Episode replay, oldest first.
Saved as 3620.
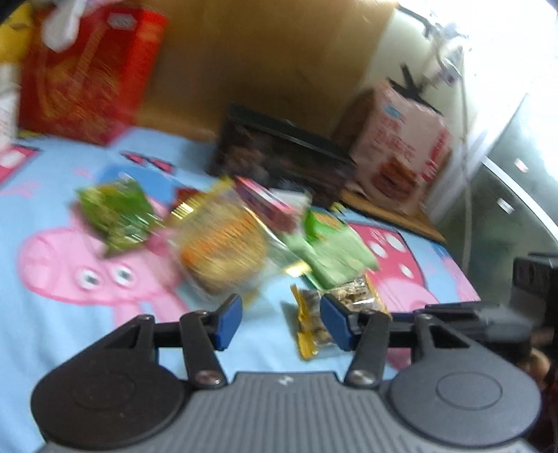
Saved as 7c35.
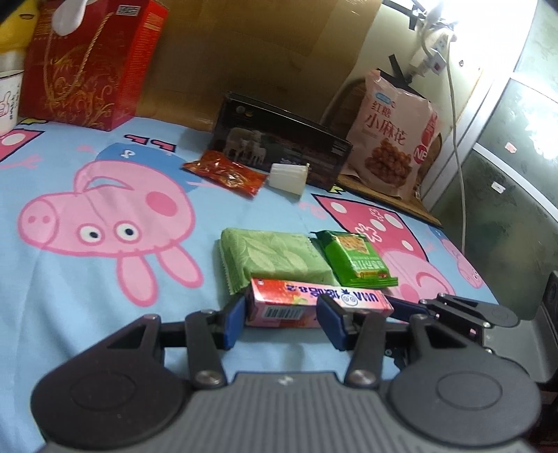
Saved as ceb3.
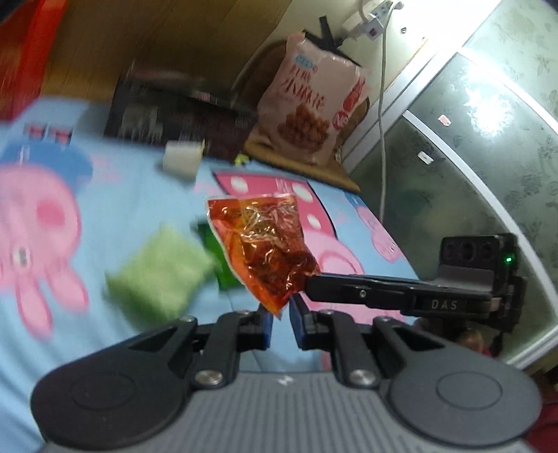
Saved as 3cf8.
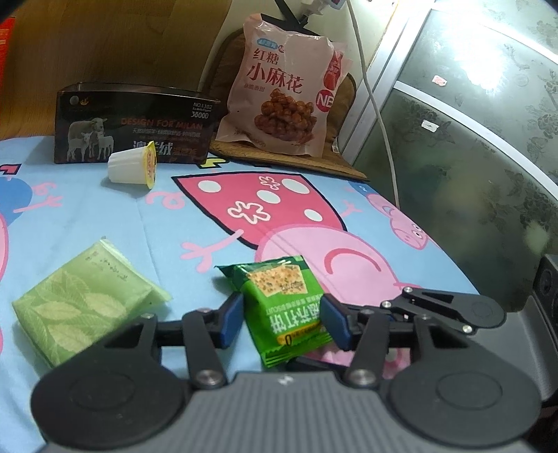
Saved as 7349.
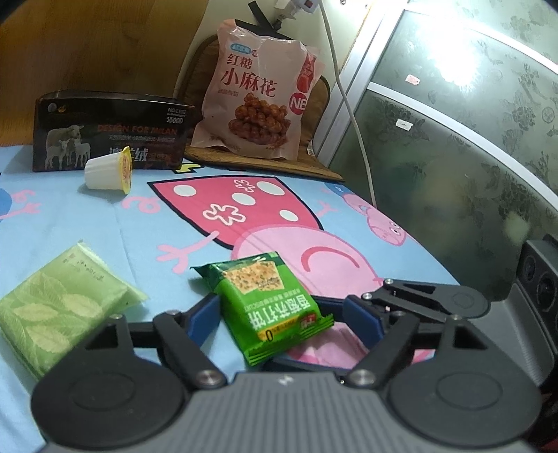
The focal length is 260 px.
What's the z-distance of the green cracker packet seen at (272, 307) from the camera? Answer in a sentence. The range from the camera to the green cracker packet seen at (272, 307) is 15.2 cm.
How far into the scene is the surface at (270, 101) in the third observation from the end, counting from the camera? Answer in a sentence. The surface at (270, 101) in the third observation from the end sits 43.2 cm from the camera.
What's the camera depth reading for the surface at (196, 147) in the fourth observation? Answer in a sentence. The range from the camera to the surface at (196, 147) in the fourth observation is 28.9 cm.
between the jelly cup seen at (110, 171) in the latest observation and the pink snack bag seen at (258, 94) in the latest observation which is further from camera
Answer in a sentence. Checking the jelly cup seen at (110, 171) in the latest observation against the pink snack bag seen at (258, 94) in the latest observation, the farther from the camera turns out to be the pink snack bag.
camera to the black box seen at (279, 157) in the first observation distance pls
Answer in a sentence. The black box seen at (279, 157) in the first observation appears at a camera distance of 32.9 cm.
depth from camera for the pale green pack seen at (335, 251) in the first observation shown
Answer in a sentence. Seen from the camera, the pale green pack seen at (335, 251) in the first observation shown lies at a depth of 26.8 cm.
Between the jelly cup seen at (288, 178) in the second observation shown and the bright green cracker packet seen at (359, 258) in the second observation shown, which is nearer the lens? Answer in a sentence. Between the bright green cracker packet seen at (359, 258) in the second observation shown and the jelly cup seen at (288, 178) in the second observation shown, the one more in the foreground is the bright green cracker packet.
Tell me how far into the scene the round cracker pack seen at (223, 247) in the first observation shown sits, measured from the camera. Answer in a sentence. The round cracker pack seen at (223, 247) in the first observation shown has a depth from the camera of 18.9 cm.
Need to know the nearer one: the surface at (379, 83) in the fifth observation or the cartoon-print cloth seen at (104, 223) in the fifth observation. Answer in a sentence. Checking the surface at (379, 83) in the fifth observation against the cartoon-print cloth seen at (104, 223) in the fifth observation, the one with less depth is the cartoon-print cloth seen at (104, 223) in the fifth observation.
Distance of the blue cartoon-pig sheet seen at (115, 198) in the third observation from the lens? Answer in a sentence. From where the picture was taken, the blue cartoon-pig sheet seen at (115, 198) in the third observation is about 20.4 cm away.
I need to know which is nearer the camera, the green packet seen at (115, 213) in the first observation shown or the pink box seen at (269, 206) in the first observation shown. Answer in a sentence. Of the green packet seen at (115, 213) in the first observation shown and the pink box seen at (269, 206) in the first observation shown, the one in front from the camera's view is the green packet.
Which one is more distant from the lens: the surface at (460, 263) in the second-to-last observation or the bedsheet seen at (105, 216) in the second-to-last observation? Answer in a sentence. Of the surface at (460, 263) in the second-to-last observation and the bedsheet seen at (105, 216) in the second-to-last observation, the one sitting further away is the surface at (460, 263) in the second-to-last observation.
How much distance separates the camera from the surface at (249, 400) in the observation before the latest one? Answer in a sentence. The estimated depth of the surface at (249, 400) in the observation before the latest one from the camera is 5.2 cm.
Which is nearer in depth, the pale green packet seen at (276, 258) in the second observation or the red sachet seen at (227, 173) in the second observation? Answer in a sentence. Checking the pale green packet seen at (276, 258) in the second observation against the red sachet seen at (227, 173) in the second observation, the one with less depth is the pale green packet.
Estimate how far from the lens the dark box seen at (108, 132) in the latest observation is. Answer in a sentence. Relative to the camera, the dark box seen at (108, 132) in the latest observation sits at a depth of 21.8 cm.
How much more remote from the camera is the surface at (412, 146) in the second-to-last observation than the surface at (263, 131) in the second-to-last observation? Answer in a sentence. Relative to the surface at (263, 131) in the second-to-last observation, the surface at (412, 146) in the second-to-last observation is further back by 11.1 cm.
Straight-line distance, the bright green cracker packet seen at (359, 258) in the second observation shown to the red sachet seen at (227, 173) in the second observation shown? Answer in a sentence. A straight line from the bright green cracker packet seen at (359, 258) in the second observation shown to the red sachet seen at (227, 173) in the second observation shown would be 17.1 cm long.
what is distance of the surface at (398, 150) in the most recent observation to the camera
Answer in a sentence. The z-distance from the camera to the surface at (398, 150) in the most recent observation is 52.7 cm.
